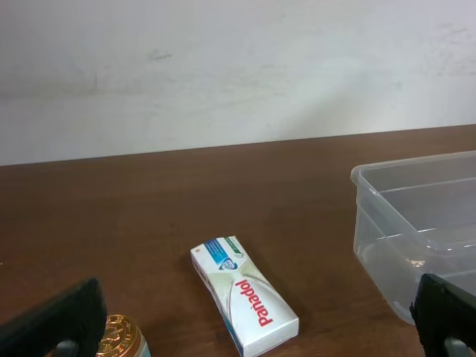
1. What forward advance puts the fingertips level with the gold-capped jar at <121, 343>?
2.8 in.
2. Self-check: in my camera frame, up or down to aim at the gold-capped jar at <121, 343>?
Down.
3. Does aligning the hand with the gold-capped jar at <121, 343> involve moving right? (Y/N)
N.
